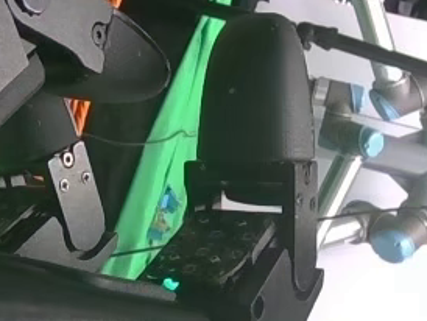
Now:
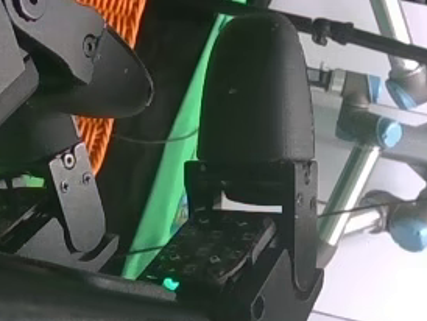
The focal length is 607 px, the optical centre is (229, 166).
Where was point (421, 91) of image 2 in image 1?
[404, 102]
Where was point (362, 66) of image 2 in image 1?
[346, 74]
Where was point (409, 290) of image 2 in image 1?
[388, 302]
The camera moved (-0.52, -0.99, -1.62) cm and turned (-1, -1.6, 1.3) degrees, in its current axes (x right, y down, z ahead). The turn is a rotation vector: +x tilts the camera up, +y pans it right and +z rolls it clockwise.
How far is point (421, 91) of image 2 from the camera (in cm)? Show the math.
Same point in image 1: (404, 102)
Lens distortion: small
Corrected for the turn = (404, 102) rotated by (1, 1.6, -1.3) degrees = (421, 86)
Shift in y = 86 - 91 = -5 px, too small to triangulate
Depth ≈ 172.0 cm
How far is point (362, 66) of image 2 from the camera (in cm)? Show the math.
Same point in image 1: (346, 74)
Lens distortion: small
Corrected for the turn = (346, 74) rotated by (1, 1.6, -1.3) degrees = (362, 60)
Shift in y = 60 - 66 = -6 px, too small to triangulate
Depth ≈ 201.1 cm
